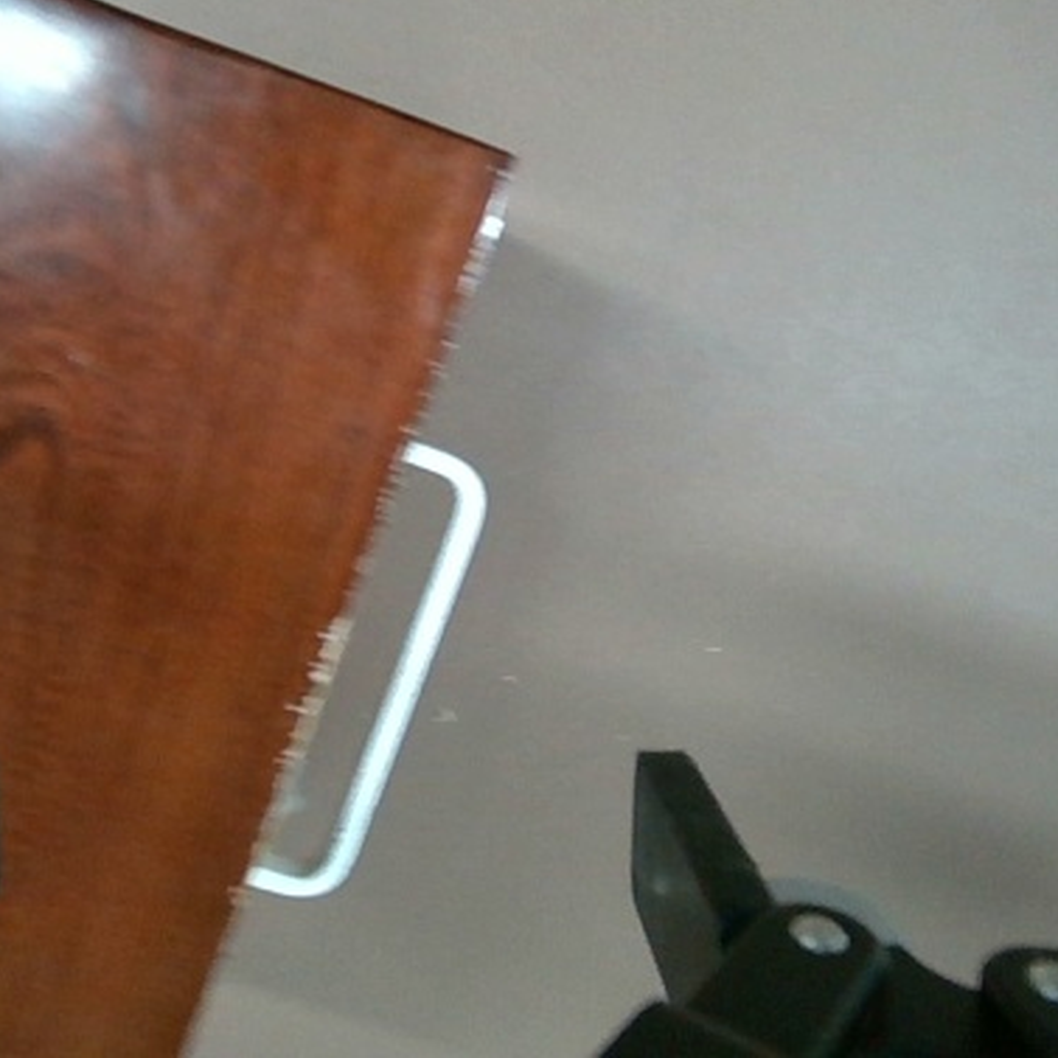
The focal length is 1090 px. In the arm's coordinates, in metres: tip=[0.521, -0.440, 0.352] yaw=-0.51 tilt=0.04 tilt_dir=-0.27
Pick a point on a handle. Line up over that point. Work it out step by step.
Handle: at (301, 882)
Going straight down, the gripper lands at: (328, 573)
Offset right in the image ≈ -0.020 m
Offset up in the image ≈ -0.210 m
Image right, in the arm's axes = (cos(yaw), sin(yaw)) = (cos(-0.51), sin(-0.51)) = (0.873, -0.488)
Image up, in the arm's axes = (-sin(yaw), cos(yaw)) = (0.488, 0.873)
Move = offset right × image right + offset up × image up = -0.020 × (0.873, -0.488) + (-0.210) × (0.488, 0.873) = (-0.120, -0.174) m
Goal = tip + move = (0.521, -0.440) + (-0.120, -0.174) = (0.401, -0.614) m
Length of the move = √((-0.120)² + (-0.174)²) = 0.211 m
Lined up before moving (within 0.02 m)? 0.211 ≥ 0.02, so no
